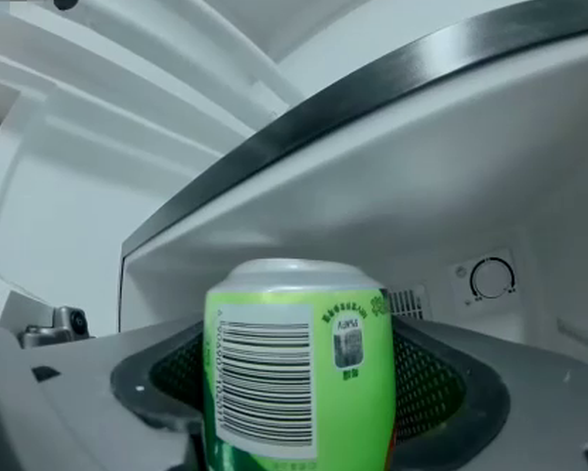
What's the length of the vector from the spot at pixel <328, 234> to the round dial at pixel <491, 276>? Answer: approx. 18.8 cm
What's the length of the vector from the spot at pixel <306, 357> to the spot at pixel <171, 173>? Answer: approx. 103.9 cm
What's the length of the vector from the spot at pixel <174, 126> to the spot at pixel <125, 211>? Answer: approx. 49.6 cm
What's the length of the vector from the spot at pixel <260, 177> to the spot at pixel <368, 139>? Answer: approx. 3.8 cm
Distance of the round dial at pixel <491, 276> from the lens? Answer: approx. 16.4 cm
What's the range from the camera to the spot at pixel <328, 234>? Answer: approx. 11.1 cm
